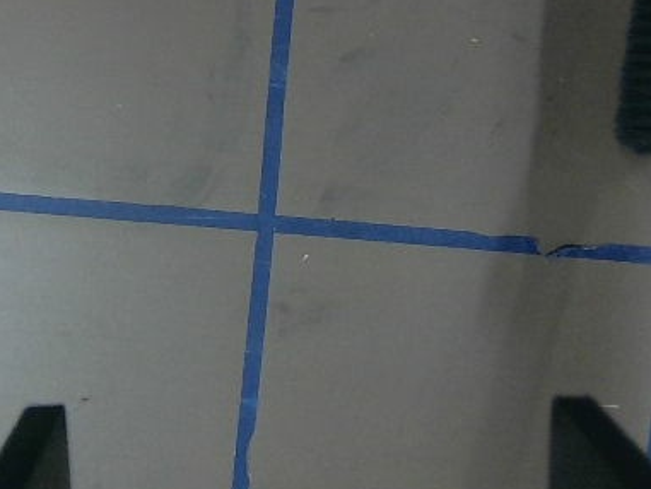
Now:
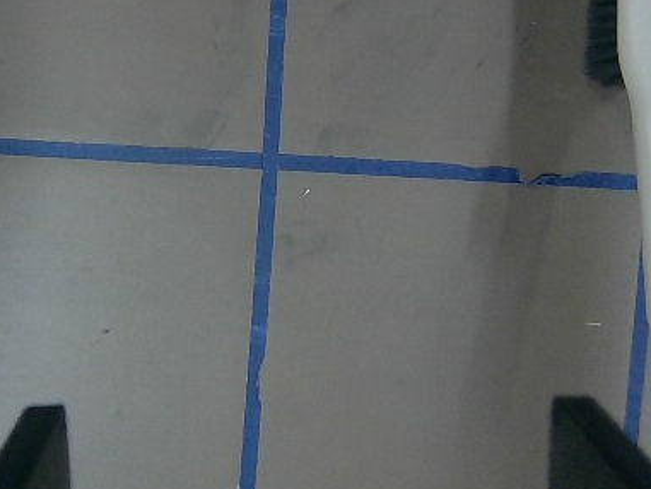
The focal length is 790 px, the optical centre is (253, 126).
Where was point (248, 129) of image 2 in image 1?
[243, 187]
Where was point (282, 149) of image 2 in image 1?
[280, 210]
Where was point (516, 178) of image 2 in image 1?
[534, 249]
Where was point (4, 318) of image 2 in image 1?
out of view
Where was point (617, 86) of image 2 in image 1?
out of view
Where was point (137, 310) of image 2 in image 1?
[117, 378]
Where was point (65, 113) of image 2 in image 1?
[43, 165]
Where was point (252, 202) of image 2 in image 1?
[244, 267]
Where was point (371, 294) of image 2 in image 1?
[371, 369]
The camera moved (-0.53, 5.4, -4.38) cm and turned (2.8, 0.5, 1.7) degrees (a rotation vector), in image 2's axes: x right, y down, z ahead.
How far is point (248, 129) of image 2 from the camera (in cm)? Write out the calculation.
In image 1: (243, 187)
Lens distortion: small
Without the rotation = (243, 187) rotated by (-2.8, -0.5, -1.7) degrees = (238, 226)
Parallax in y = 226 - 129 = 97 px
Pixels from centre = 226 - 126 = 100 px
Depth = (focal length * move down - pixels from centre * move ahead) / parallax = (790 * 5.4 - 100 * (-4.38)) / 97 = (4266 - (-438)) / 97 = 4704 / 97 = 48.5 cm
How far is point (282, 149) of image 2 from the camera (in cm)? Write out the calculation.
In image 1: (280, 210)
Lens distortion: small
Without the rotation = (280, 210) rotated by (-2.8, -0.5, -1.7) degrees = (276, 249)
Parallax in y = 249 - 149 = 100 px
Pixels from centre = 249 - 126 = 123 px
Depth = (focal length * move down - pixels from centre * move ahead) / parallax = (790 * 5.4 - 123 * (-4.38)) / 100 = (4266 - (-538.74)) / 100 = 4804.74 / 100 = 48.0 cm
